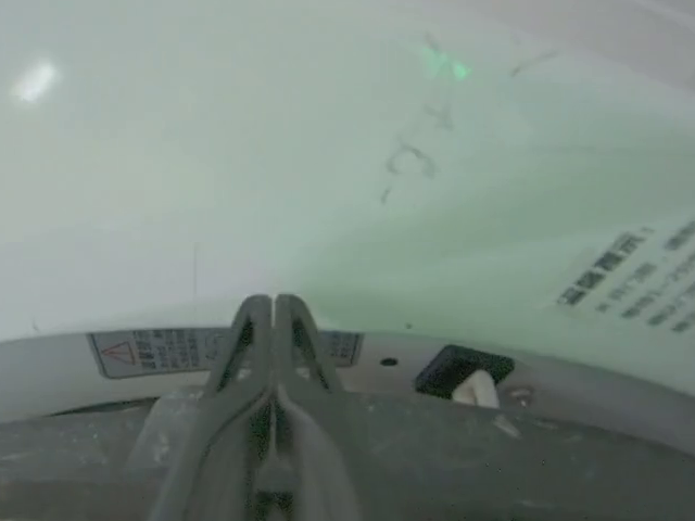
Which one is deeper in the image, the surface at (277,300) or the surface at (355,359)?

surface at (355,359)

How far into the scene is the surface at (543,201), counting from the camera, in inches? No need to be exact. Number only.

4

If I'm looking through this camera, how far away is the surface at (637,238), in inches? No need to be exact. Number only.

4

distance camera the surface at (463,176)
(in inches) No need to be exact. Number only.

4

Distance of the surface at (578,352) from the lens, in inches? No need to be exact. Number only.

5

Tell me how far into the scene the surface at (159,91) sits, measured from the camera. (in inches) No need to be exact. Number only.

3

